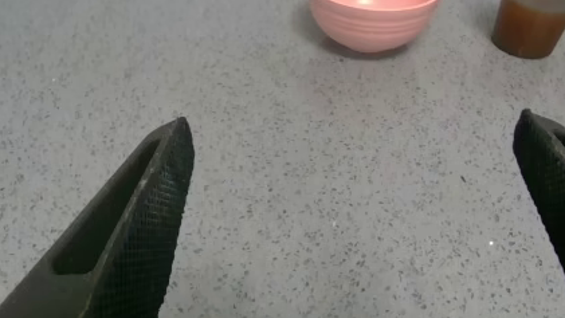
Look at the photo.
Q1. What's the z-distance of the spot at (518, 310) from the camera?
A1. 267 millimetres.

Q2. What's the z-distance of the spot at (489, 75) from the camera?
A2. 438 millimetres.

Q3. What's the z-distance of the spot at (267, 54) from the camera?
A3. 473 millimetres.

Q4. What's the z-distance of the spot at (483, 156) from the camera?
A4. 360 millimetres.

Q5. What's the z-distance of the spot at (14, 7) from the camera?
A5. 551 millimetres.

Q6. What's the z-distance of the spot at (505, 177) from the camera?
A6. 342 millimetres.

